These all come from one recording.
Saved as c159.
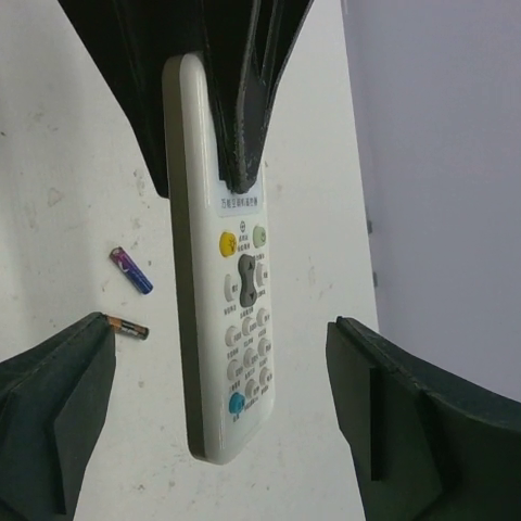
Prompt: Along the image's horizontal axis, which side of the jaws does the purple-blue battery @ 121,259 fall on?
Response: left

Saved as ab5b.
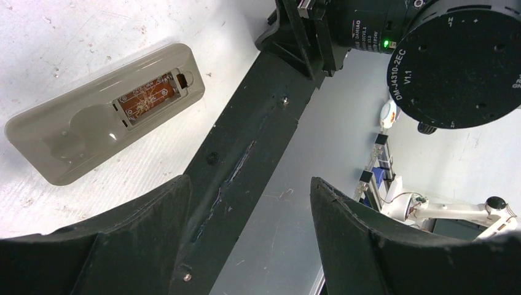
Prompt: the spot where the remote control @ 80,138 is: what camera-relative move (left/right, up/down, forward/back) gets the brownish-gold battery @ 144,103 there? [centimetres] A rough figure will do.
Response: 3 cm to the left / 3 cm down / 3 cm back

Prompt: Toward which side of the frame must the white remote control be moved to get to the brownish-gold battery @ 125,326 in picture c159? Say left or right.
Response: left

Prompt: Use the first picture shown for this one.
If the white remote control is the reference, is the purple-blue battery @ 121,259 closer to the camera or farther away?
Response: farther

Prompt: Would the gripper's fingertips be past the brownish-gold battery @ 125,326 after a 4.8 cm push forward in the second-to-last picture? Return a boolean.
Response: false

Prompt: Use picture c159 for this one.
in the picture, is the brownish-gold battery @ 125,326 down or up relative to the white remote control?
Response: down

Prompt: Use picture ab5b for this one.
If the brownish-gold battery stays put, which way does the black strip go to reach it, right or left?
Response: left

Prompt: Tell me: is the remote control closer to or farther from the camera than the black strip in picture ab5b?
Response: closer

